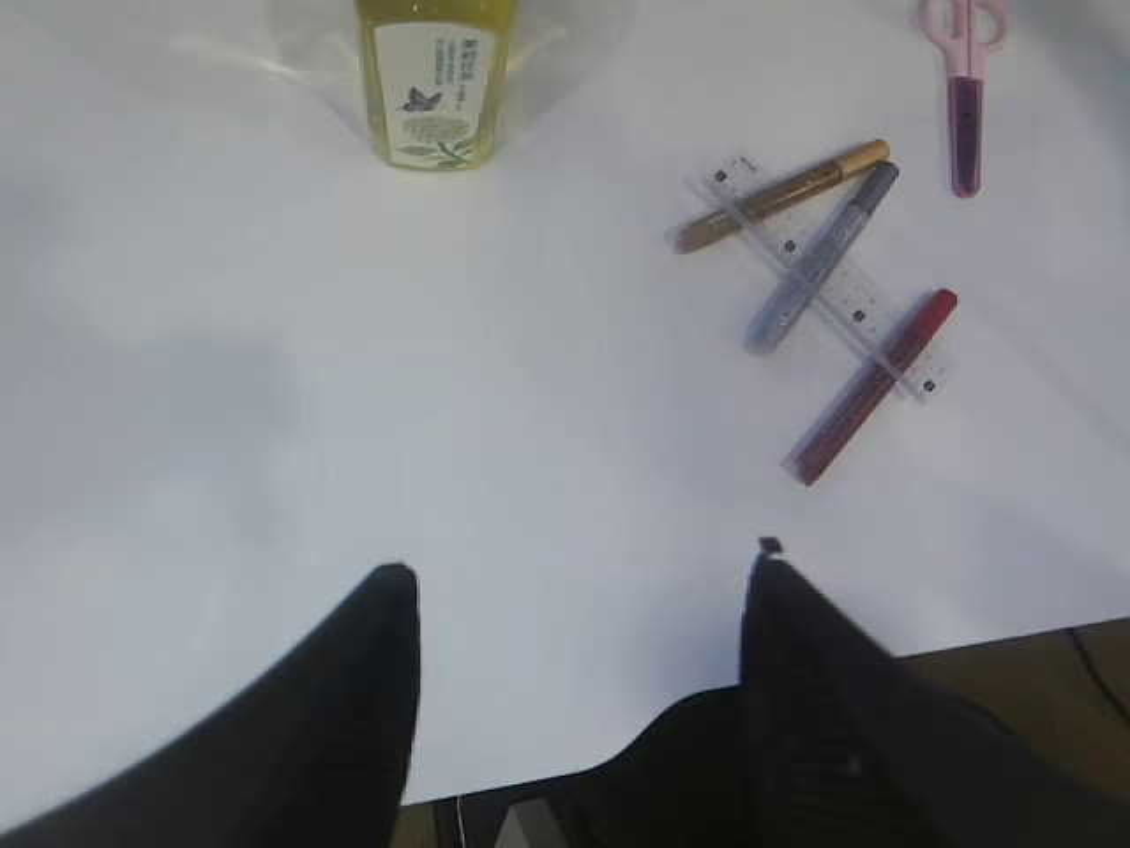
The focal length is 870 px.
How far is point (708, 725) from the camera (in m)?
0.416
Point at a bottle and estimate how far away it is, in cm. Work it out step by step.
Pixel: (433, 53)
Opposite edges: (364, 85), (502, 85)
Size in the image = 502 - 364 = 138 px
Actual size ≈ 5.5 cm
Depth = focal length × actual size / size in the image = 870 × 5.5 / 138 = 34.7 cm
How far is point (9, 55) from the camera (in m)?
0.405
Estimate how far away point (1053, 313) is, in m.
0.475
